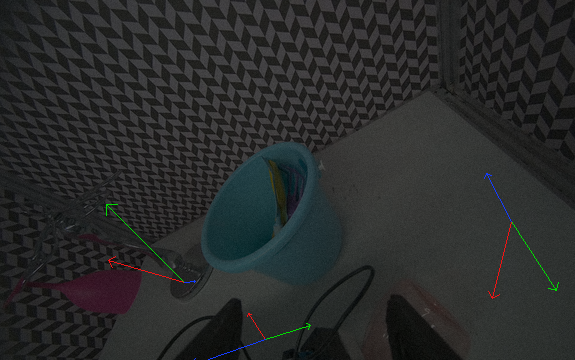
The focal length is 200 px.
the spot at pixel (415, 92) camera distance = 54.9 cm.
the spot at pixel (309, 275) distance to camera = 35.2 cm.
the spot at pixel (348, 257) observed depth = 37.3 cm.
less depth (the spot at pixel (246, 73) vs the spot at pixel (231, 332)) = The spot at pixel (231, 332).
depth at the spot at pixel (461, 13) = 41.0 cm.
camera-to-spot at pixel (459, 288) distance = 27.5 cm.
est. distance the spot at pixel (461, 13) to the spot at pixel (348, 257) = 51.6 cm.
